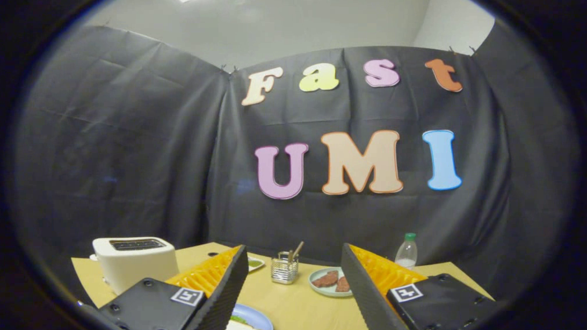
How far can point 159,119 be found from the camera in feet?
2.757

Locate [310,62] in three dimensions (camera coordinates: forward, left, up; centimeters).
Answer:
(106.4, -10.2, 76.0)

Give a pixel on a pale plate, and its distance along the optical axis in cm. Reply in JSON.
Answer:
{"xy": [328, 290], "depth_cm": 43.0}

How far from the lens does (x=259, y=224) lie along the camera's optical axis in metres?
0.930

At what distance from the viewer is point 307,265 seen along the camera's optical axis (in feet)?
2.165

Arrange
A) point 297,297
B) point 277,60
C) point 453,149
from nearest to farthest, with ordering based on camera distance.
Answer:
point 297,297
point 453,149
point 277,60

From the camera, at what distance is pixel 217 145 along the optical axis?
3.665ft

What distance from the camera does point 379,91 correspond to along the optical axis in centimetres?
84.3

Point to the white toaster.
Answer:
[133, 259]

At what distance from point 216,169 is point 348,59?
3.663ft

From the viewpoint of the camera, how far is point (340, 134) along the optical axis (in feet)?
2.862

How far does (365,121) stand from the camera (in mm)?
840

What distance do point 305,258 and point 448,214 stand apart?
683 millimetres

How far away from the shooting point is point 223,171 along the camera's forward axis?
1.076 metres

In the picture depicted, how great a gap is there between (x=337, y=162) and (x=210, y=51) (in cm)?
139.6

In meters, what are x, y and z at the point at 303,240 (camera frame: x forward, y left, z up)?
(0.823, -0.046, -0.402)

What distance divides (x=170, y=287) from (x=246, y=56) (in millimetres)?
1673

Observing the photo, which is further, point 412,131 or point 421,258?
point 412,131

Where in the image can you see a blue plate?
[261,321]

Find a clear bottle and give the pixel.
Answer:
(406, 252)

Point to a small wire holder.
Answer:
(284,269)

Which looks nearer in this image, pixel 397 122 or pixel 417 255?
pixel 417 255
